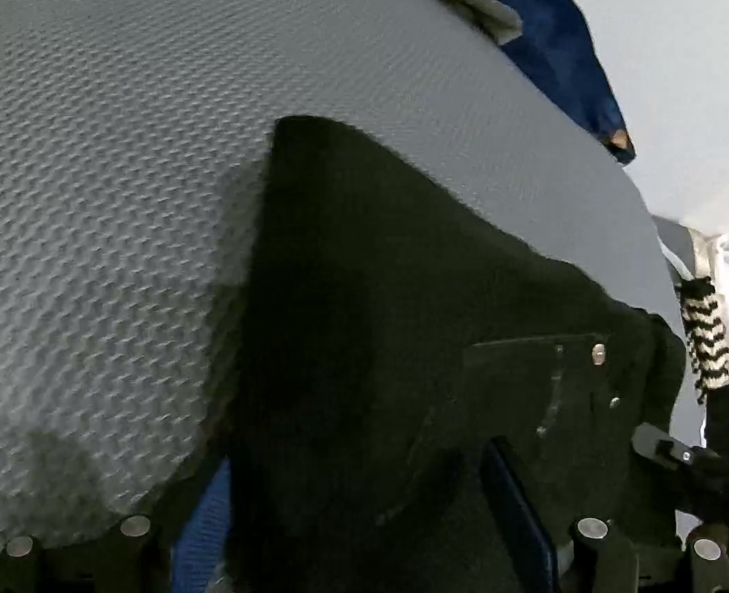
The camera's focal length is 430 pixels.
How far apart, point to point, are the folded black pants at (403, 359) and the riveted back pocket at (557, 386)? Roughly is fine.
8 centimetres
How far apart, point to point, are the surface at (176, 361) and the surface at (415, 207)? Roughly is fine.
8 centimetres
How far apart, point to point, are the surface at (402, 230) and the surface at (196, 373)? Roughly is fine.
7 centimetres
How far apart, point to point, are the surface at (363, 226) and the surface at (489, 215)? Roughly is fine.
15 centimetres
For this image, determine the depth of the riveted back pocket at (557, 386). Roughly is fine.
16 centimetres
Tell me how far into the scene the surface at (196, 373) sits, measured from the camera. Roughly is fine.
11 centimetres
